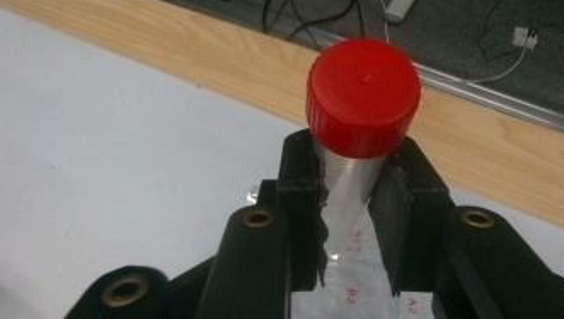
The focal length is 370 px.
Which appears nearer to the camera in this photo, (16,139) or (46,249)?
(46,249)

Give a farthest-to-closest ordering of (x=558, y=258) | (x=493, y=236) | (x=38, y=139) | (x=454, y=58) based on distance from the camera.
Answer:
(x=454, y=58)
(x=38, y=139)
(x=558, y=258)
(x=493, y=236)

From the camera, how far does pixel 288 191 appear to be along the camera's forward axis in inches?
2.90

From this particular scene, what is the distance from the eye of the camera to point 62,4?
410 millimetres

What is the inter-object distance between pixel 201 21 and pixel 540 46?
4.062 feet

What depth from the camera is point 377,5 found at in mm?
1306

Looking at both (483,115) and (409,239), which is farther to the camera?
(483,115)

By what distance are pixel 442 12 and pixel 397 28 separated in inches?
7.50

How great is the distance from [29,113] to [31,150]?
1.51 inches

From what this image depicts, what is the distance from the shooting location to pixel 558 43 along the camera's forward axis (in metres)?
1.149

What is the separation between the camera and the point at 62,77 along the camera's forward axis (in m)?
0.321

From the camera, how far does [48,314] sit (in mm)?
223

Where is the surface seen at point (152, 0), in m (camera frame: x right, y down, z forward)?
(-0.140, -0.173, 0.404)

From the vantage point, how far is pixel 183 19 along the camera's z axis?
384 millimetres

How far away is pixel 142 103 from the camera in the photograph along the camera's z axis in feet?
0.986

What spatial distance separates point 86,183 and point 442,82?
3.499ft

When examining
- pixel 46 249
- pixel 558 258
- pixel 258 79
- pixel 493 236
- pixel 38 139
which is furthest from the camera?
pixel 258 79

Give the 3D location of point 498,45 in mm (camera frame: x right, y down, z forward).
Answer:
(722, -381, 1163)

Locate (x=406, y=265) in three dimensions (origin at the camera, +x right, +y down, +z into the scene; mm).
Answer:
(26, 22, 78)

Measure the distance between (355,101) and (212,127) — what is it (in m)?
0.239

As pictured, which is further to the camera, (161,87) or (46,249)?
(161,87)

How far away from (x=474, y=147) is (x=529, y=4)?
1.363 meters

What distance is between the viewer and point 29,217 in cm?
25.5
